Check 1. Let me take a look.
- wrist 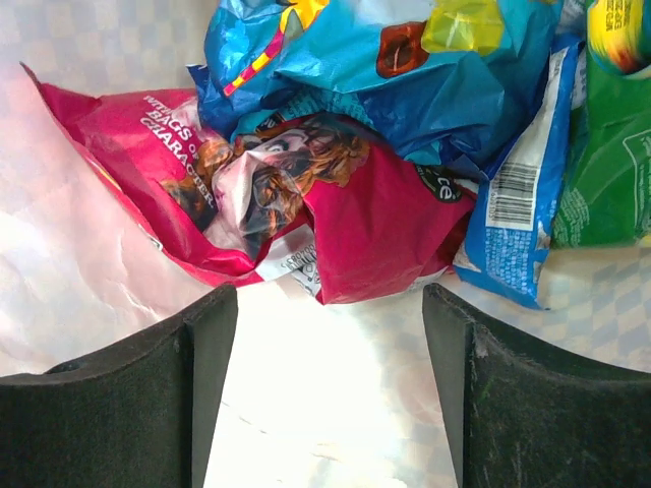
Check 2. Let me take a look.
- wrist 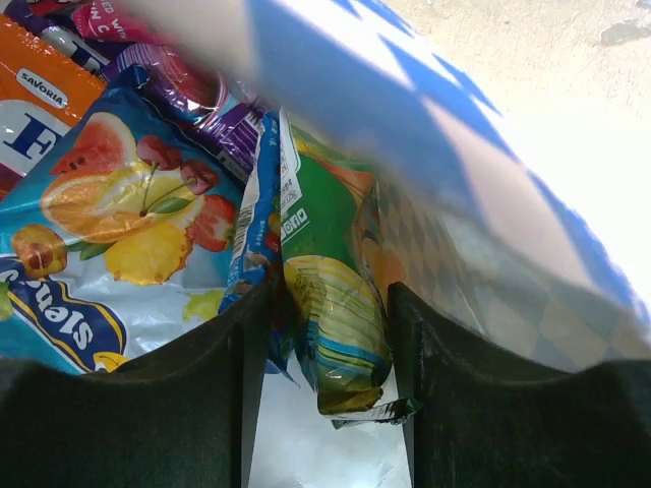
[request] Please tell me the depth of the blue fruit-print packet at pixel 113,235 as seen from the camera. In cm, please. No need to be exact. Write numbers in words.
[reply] nineteen centimetres
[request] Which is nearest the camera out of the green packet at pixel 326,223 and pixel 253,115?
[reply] the green packet at pixel 326,223
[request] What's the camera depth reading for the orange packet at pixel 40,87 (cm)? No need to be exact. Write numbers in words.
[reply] nineteen centimetres
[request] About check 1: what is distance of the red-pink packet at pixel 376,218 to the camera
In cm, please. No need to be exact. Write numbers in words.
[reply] seventeen centimetres
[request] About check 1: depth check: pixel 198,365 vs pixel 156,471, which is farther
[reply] pixel 198,365
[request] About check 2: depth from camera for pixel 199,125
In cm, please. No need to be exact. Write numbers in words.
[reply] twenty-one centimetres
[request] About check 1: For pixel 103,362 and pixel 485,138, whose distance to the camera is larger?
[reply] pixel 485,138
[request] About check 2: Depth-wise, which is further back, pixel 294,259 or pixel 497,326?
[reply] pixel 497,326
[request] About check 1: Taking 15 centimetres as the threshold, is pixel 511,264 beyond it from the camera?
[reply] yes
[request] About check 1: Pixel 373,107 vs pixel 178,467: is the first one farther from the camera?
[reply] yes
